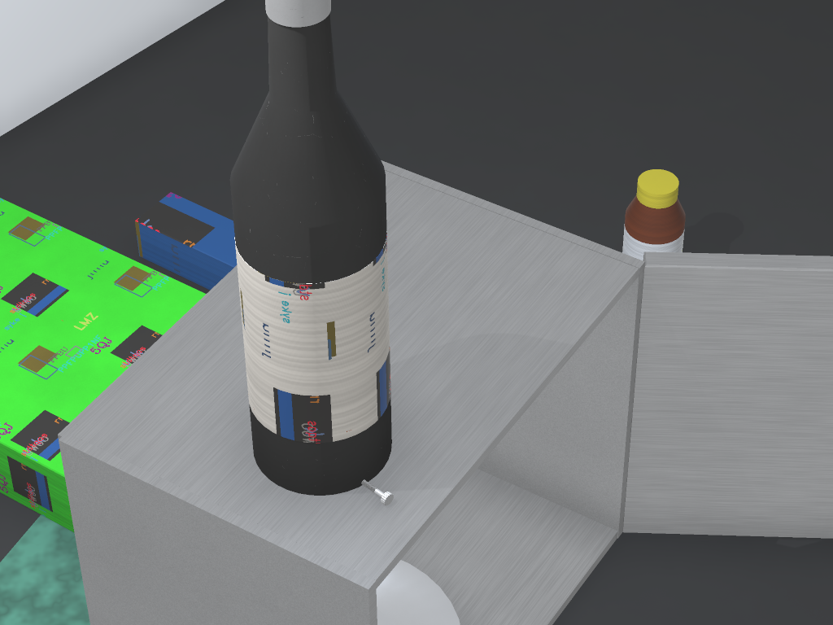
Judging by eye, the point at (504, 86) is 182 cm from the camera.
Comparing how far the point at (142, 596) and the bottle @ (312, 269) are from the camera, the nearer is the bottle @ (312, 269).
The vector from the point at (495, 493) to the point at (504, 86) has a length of 48 cm.
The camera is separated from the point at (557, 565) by 141 cm.
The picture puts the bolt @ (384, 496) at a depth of 113 cm.
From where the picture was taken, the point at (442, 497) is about 114 cm away.
